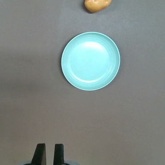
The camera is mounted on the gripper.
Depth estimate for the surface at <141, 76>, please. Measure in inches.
Approximately 25.7 inches.
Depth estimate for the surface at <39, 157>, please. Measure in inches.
Approximately 4.6 inches.
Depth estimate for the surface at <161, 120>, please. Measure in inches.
Approximately 28.0 inches.
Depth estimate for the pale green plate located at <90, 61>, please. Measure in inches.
Approximately 24.0 inches.
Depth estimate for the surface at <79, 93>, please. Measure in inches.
Approximately 25.4 inches.
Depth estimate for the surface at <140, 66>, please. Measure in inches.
Approximately 25.3 inches.
